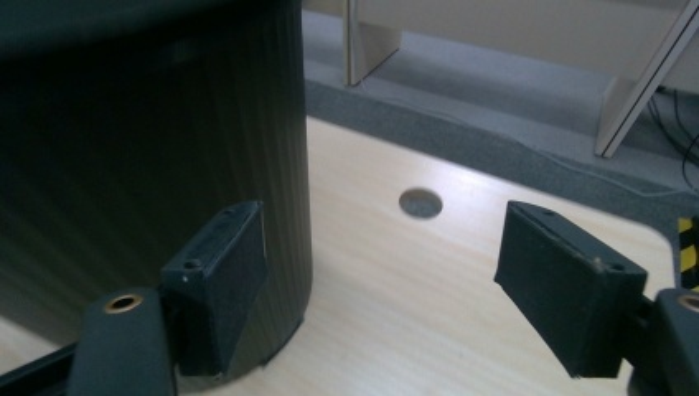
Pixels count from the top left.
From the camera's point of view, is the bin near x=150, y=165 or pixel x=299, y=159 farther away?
pixel x=299, y=159
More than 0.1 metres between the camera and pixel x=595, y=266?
no
